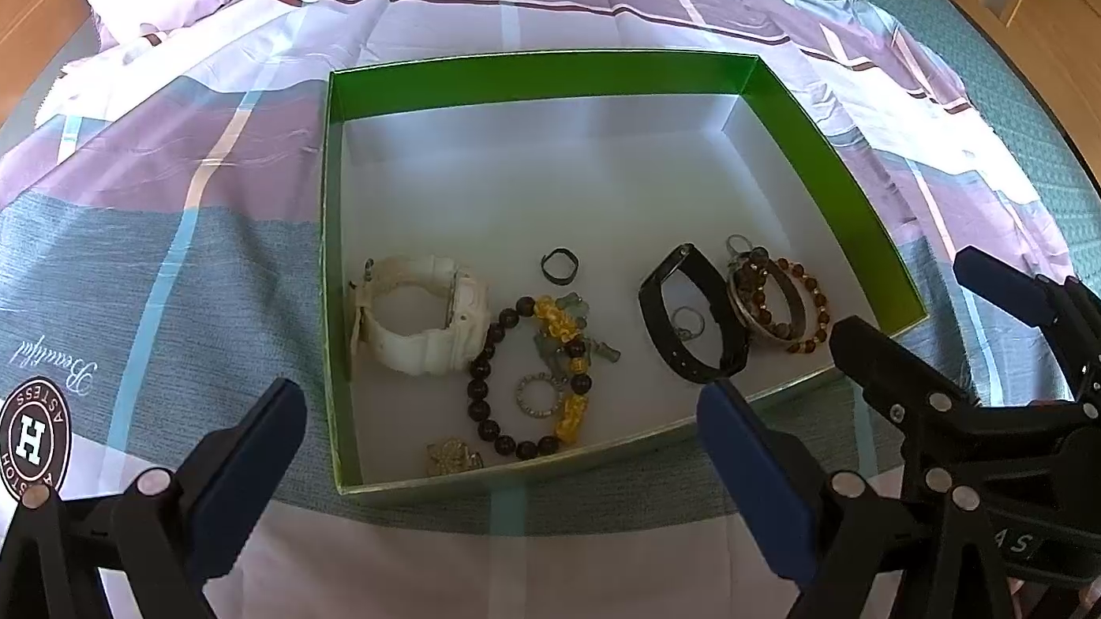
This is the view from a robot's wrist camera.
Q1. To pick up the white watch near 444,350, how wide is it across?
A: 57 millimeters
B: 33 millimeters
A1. A

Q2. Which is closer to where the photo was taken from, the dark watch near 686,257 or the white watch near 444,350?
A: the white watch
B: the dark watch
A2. A

